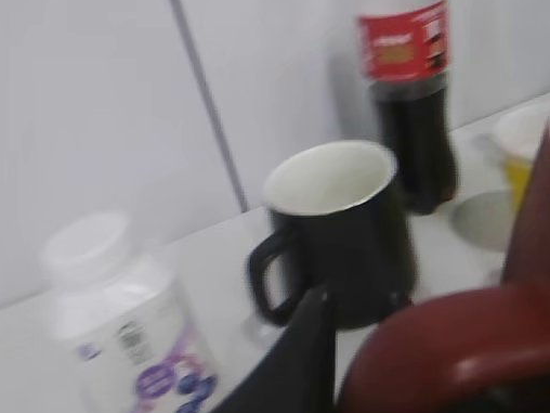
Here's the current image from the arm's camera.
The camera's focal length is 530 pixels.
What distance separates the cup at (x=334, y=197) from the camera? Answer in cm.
Its depth is about 35.3 cm.
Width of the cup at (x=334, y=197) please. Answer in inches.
About 3.6 in, judging by the image.
